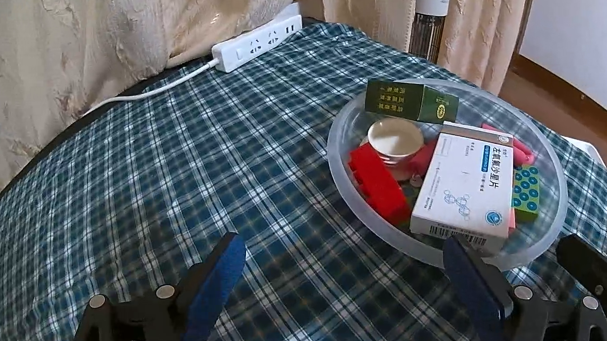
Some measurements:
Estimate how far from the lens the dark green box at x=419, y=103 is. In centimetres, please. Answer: About 21.0 cm
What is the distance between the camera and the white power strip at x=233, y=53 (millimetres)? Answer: About 374 mm
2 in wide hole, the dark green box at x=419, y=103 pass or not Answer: Yep
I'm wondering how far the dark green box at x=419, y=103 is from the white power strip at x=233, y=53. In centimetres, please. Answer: About 30.9 cm
